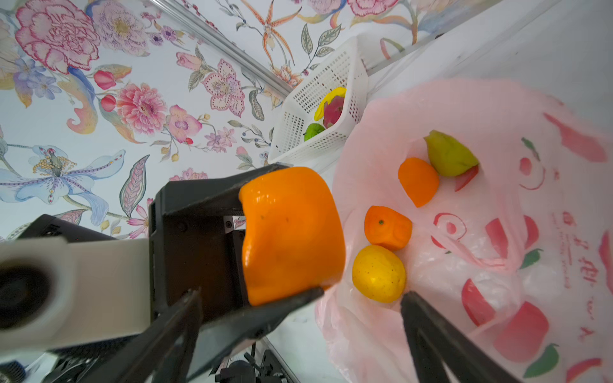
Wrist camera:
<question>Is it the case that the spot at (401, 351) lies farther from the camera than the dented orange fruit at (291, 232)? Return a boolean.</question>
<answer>True</answer>
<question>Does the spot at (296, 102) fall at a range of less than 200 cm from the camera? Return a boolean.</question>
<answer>True</answer>
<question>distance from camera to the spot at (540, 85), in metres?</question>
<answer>0.283 m</answer>
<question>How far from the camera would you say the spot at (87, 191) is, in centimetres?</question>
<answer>53.8 cm</answer>
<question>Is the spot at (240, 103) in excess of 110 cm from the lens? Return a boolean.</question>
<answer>False</answer>
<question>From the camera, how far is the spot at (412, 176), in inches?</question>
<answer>13.1 in</answer>
